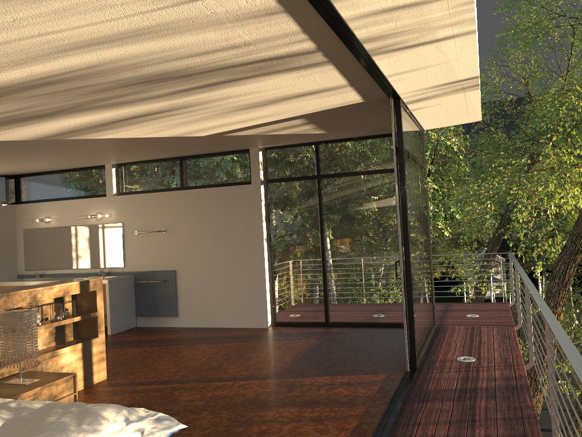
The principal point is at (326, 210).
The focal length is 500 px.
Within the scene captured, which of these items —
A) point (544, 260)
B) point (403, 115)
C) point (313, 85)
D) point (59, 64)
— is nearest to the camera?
point (59, 64)

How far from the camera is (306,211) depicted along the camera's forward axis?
681 cm

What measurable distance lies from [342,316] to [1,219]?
5.69 metres

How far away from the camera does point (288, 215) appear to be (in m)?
6.89

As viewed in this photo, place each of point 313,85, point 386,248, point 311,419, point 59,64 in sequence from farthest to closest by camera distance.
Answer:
point 386,248
point 313,85
point 311,419
point 59,64

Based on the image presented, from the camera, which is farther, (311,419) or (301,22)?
(311,419)

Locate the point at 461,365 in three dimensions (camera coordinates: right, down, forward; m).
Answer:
(1.24, 1.41, 4.61)

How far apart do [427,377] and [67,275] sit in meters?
6.10

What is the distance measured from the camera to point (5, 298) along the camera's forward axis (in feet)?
12.8

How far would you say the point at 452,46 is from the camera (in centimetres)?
365

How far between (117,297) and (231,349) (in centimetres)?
238

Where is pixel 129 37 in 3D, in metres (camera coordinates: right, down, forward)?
(-0.98, -0.87, 2.51)

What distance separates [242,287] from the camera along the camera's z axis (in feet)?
22.9

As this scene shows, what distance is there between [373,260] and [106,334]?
12.7 ft

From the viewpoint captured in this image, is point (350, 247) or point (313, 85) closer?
point (313, 85)

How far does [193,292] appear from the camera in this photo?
23.7ft

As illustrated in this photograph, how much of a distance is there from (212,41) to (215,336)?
4.63 m

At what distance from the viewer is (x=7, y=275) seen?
804 centimetres

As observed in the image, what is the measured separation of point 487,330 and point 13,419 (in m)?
4.99

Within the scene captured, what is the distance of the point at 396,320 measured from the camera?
21.1 ft

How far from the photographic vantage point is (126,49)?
263 centimetres

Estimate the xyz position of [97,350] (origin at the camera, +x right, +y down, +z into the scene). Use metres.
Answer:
(-2.16, 1.32, 4.75)
